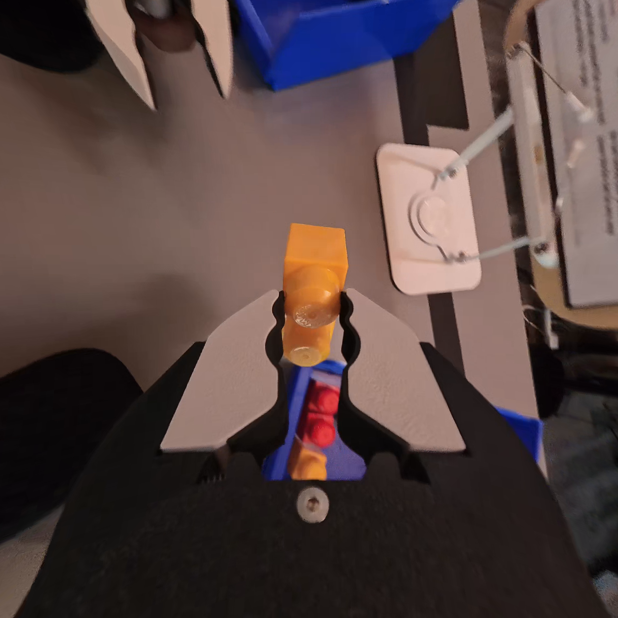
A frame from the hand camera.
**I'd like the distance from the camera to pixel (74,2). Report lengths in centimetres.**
28.8 centimetres from the camera.

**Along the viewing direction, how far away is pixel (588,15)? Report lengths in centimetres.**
The depth is 23.0 centimetres.

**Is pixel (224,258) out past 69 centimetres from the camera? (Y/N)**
N

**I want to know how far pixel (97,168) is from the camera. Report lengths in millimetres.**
The camera is 295 millimetres from pixel (97,168).

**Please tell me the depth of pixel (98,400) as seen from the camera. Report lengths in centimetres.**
Depth: 26.1 centimetres.

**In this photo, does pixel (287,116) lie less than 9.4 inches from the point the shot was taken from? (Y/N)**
N

